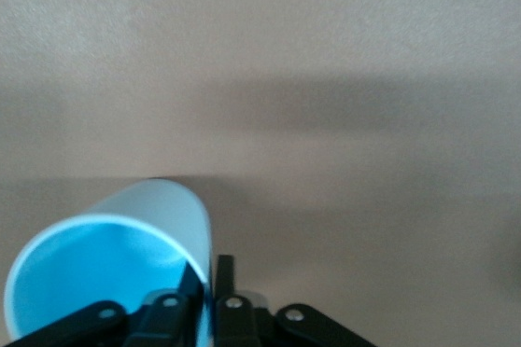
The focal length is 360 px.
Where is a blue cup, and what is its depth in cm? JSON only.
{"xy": [128, 248], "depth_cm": 20.6}
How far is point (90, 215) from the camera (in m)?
0.148
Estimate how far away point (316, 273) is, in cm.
22.6
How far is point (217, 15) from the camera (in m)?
0.185
